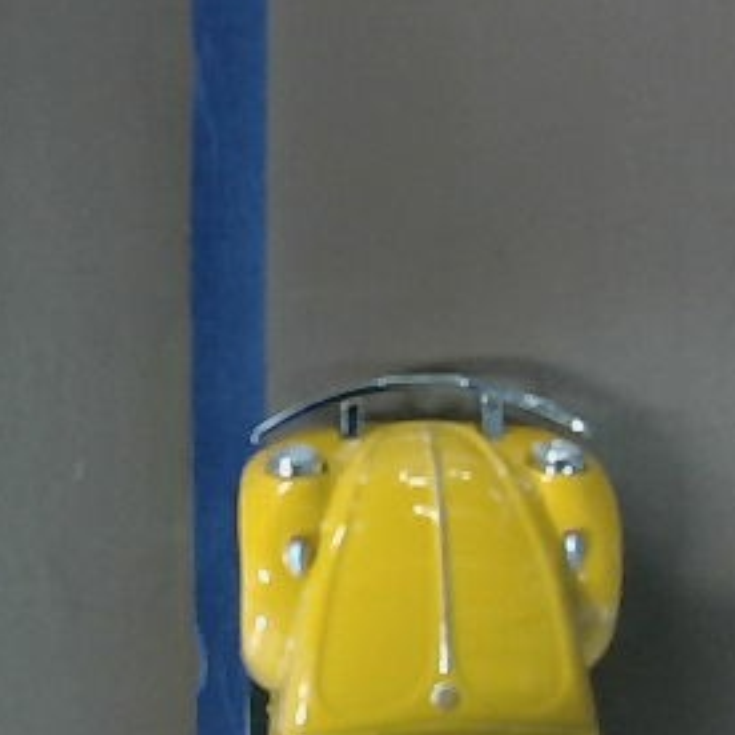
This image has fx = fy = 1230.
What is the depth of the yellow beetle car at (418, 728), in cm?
14.0
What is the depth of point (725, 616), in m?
0.178
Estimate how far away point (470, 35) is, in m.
0.169
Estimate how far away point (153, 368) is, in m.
0.171
